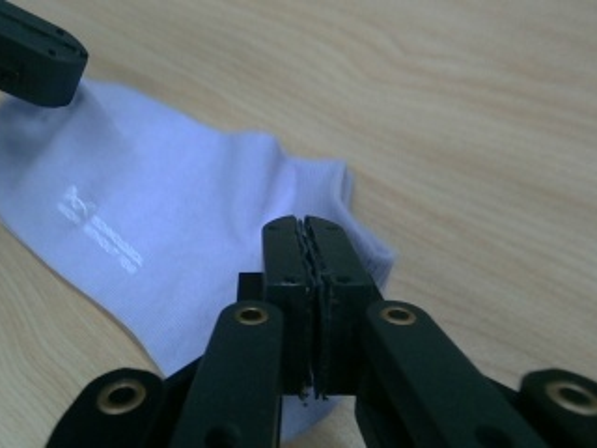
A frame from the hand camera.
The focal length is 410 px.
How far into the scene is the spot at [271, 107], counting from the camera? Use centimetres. 18.1 centimetres from the camera.
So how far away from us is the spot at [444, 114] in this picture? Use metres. Its depth is about 0.173 metres.
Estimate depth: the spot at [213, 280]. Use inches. It's about 4.7 inches away.
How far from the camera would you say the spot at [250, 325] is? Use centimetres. Looks like 6.7 centimetres.
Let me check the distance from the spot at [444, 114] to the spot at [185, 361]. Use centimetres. Around 14.0 centimetres.
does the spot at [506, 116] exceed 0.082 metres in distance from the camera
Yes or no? yes
